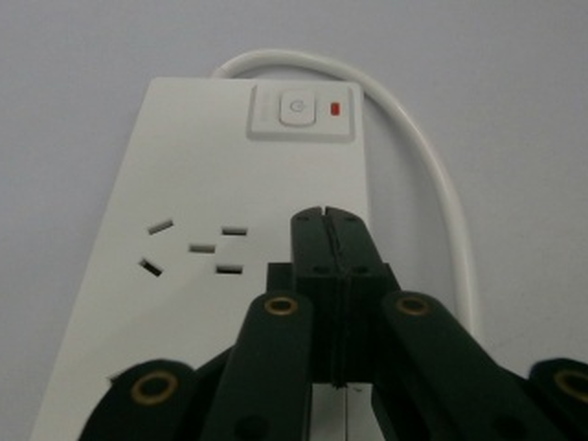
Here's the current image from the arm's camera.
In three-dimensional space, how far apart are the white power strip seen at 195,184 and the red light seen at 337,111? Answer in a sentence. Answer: Taking depth into account, the white power strip seen at 195,184 and the red light seen at 337,111 are 5.9 cm apart.
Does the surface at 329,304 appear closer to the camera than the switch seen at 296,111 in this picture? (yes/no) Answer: yes
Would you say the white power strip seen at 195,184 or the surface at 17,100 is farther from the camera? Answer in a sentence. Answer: Looking at the white power strip seen at 195,184 and the surface at 17,100, the one further back is the surface at 17,100.
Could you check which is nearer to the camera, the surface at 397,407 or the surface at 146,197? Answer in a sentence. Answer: Between the surface at 397,407 and the surface at 146,197, the one that comes first in depth is the surface at 397,407.
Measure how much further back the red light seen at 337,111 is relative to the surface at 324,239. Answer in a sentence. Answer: The red light seen at 337,111 sits deeper in the scene than the surface at 324,239, by 5.8 cm.
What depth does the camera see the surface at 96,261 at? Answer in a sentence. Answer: In this image, the depth of the surface at 96,261 is roughly 11.7 cm.
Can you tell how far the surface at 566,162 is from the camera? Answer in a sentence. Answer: The distance from the camera to the surface at 566,162 is 17.0 cm.
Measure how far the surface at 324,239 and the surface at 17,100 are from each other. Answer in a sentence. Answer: The distance from the surface at 324,239 to the surface at 17,100 is 18.2 cm.
